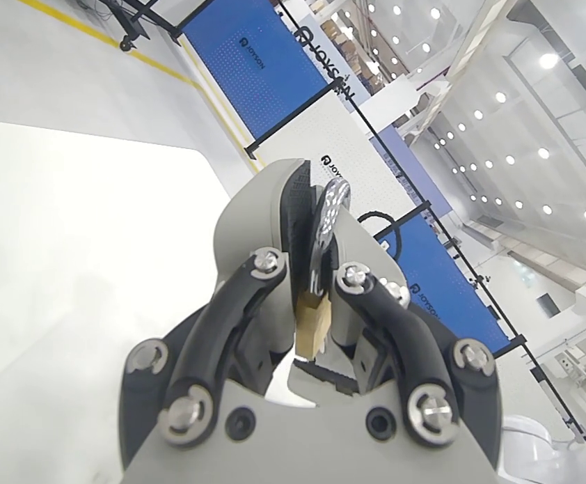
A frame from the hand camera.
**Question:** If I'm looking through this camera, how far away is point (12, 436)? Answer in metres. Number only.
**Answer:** 0.25

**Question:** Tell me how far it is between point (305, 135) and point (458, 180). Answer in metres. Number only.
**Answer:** 5.90

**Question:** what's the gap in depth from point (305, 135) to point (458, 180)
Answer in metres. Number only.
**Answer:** 4.45

